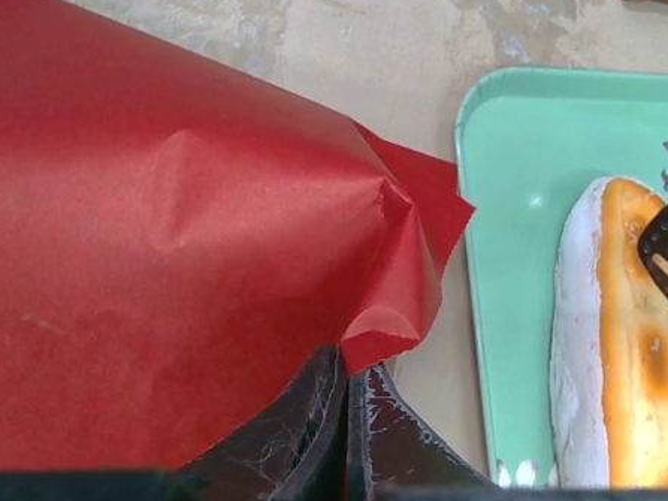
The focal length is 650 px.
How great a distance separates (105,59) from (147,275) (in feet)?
0.310

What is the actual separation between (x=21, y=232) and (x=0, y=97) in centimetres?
5.4

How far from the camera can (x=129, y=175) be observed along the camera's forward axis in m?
0.258

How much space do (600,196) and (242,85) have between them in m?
0.194

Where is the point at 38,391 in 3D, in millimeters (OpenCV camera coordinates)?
(-117, 56, 264)

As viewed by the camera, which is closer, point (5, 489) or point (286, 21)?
point (5, 489)

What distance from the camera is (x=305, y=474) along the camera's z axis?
2.97 inches

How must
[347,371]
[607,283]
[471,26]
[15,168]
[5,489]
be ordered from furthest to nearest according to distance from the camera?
[471,26]
[607,283]
[15,168]
[347,371]
[5,489]

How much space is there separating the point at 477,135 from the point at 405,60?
58 mm

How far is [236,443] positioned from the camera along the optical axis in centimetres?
8.8

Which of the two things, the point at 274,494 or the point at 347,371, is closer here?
the point at 274,494

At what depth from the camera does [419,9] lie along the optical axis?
36.9 centimetres

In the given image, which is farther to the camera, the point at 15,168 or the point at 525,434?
the point at 525,434

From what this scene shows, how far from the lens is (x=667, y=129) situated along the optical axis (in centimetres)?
39.0

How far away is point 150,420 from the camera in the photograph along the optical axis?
267 mm

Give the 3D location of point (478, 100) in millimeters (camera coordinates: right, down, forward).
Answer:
(82, -84, 359)

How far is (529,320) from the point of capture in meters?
0.346

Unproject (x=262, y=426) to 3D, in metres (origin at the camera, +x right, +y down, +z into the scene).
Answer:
(-0.010, 0.025, 0.094)

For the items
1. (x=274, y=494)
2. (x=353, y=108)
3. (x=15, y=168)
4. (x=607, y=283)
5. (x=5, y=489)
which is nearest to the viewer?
(x=5, y=489)

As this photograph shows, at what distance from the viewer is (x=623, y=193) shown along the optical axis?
334mm

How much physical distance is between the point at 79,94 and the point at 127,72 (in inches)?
0.86

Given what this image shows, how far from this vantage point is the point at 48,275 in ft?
0.854

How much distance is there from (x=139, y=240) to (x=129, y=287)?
2.0 centimetres
